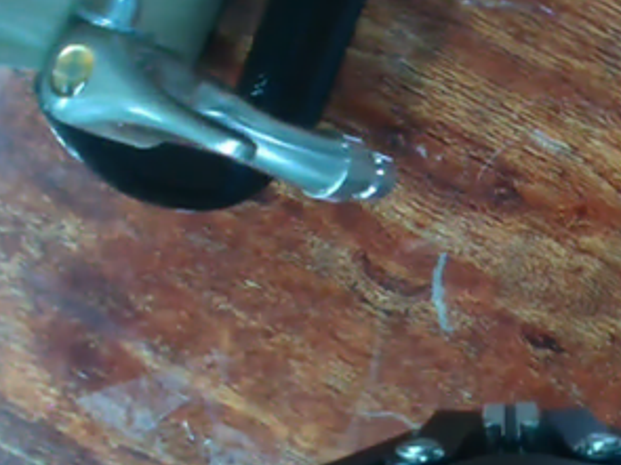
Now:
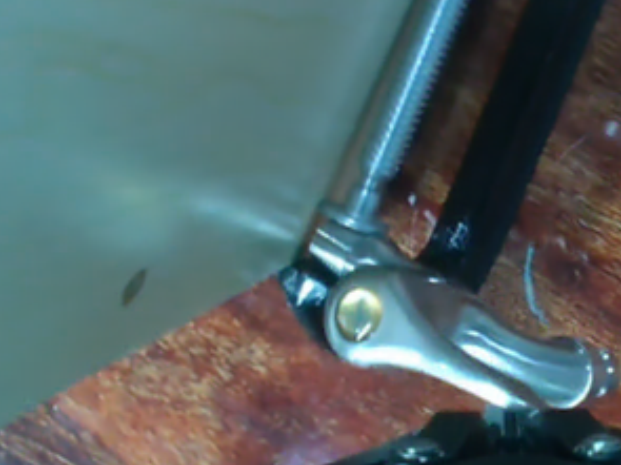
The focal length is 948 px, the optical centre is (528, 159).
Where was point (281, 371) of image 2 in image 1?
[93, 247]
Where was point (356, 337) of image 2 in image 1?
[69, 92]
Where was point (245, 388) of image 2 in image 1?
[56, 265]
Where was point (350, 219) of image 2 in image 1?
[106, 20]
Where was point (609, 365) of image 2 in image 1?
[378, 161]
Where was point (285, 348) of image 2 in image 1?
[97, 223]
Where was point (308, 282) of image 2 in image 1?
hidden
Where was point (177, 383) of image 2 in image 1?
out of view
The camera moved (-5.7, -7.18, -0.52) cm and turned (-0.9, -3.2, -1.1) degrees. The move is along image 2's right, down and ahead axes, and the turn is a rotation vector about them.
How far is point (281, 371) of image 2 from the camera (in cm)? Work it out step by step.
Match in image 1: (93, 247)
Lens distortion: small
With the camera's turn undone = (93, 247) rotated by (0.9, 3.2, 1.1) degrees = (155, 222)
Disparity in y = 222 − 371 = -149 px
Pixels from centre = 222 − 159 = 63 px
Depth = (focal length × move down − pixels from centre × move ahead) / disparity = (948 × (-7.18) − 63 × (-0.52)) / (-149) = (-6806.64 − (-32.76)) / (-149) = -6773.88 / (-149) = 45.5 cm
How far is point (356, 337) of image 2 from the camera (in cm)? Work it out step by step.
Match in image 1: (69, 92)
Lens distortion: small
With the camera's turn undone = (69, 92) rotated by (0.9, 3.2, 1.1) degrees = (134, 71)
Disparity in y = 71 − 337 = -266 px
Pixels from centre = 71 − 159 = -88 px
Depth = (focal length × move down − pixels from centre × move ahead) / disparity = (948 × (-7.18) − (-88) × (-0.52)) / (-266) = (-6806.64 − 45.76) / (-266) = -6852.4 / (-266) = 25.8 cm
